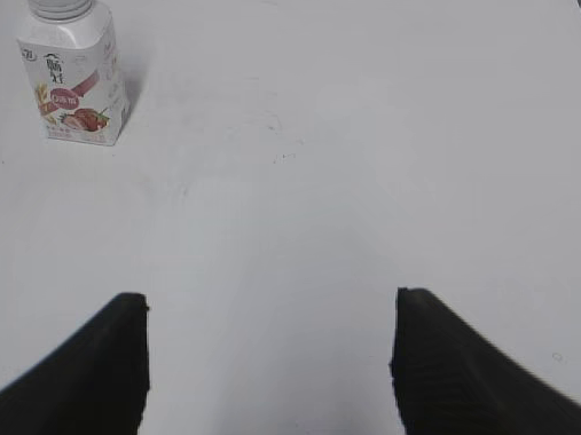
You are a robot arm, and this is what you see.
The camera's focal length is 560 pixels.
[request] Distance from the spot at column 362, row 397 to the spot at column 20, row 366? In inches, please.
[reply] Close to 8.4 in.
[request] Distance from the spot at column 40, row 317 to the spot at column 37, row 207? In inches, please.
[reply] Close to 3.6 in.
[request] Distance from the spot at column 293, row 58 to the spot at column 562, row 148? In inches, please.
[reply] Close to 10.0 in.
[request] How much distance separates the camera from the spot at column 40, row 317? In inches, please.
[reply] I'd say 14.4 in.
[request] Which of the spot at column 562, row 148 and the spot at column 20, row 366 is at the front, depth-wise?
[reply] Pretty sure it's the spot at column 20, row 366.
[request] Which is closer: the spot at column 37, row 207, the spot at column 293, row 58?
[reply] Looks like the spot at column 37, row 207.
